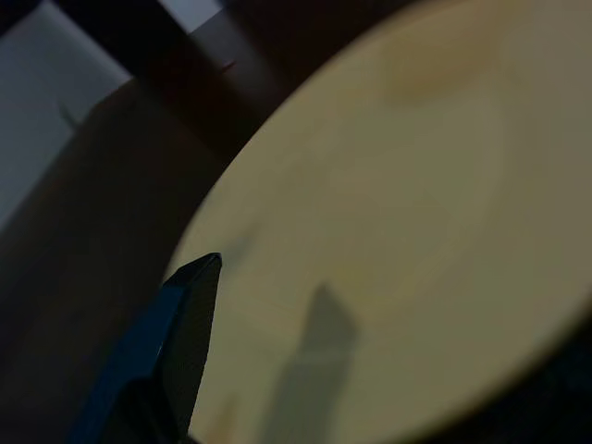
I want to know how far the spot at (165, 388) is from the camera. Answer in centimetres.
7 centimetres.
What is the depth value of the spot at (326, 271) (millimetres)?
141 millimetres.
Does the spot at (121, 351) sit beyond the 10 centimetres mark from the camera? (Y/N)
N.
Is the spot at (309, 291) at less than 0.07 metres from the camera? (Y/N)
N.
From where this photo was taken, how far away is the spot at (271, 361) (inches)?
4 inches.
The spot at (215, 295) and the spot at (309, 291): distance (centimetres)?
4 centimetres.
